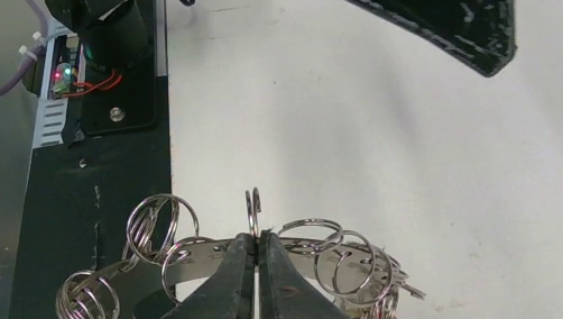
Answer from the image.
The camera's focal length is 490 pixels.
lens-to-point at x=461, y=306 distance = 347 mm
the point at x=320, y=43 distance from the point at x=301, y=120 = 100 mm
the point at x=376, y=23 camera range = 512 mm
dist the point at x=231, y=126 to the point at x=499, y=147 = 234 mm
